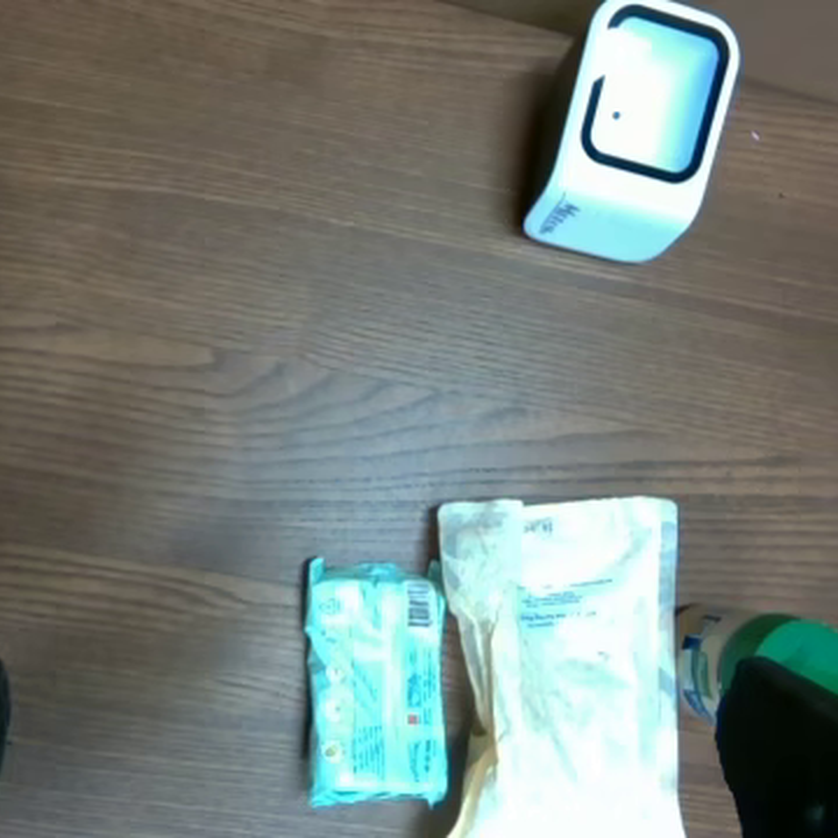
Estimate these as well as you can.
| the white barcode scanner at [629, 131] camera range (centimetres) | 41.6 |
| lateral and vertical TCP move to the white barcode scanner at [629, 131] (centimetres) | right: 15.0; up: 3.3 |
| gripper tip distance to the teal packet at [378, 606] (centimetres) | 31.4 |
